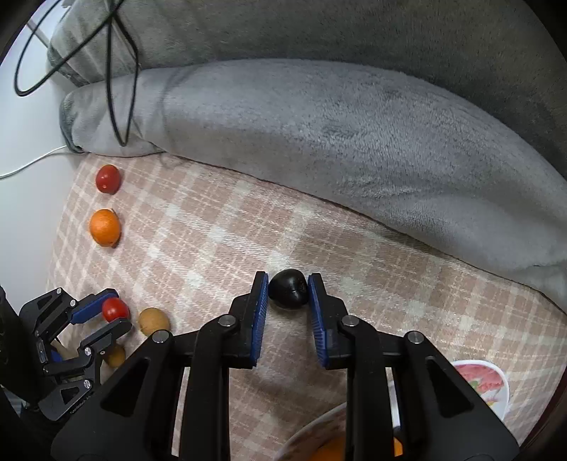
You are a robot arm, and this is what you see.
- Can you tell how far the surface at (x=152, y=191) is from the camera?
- Roughly 0.172 meters.
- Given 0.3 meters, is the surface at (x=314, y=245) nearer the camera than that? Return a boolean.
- True
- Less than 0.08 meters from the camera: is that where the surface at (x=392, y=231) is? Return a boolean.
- False
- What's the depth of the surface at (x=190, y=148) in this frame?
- Roughly 0.146 meters.
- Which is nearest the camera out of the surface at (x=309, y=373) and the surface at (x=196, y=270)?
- The surface at (x=309, y=373).
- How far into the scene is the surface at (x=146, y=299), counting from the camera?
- Roughly 0.148 meters.
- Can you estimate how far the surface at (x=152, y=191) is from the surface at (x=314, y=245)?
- Roughly 0.150 meters.
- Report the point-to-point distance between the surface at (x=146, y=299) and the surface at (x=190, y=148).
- Roughly 0.127 meters.
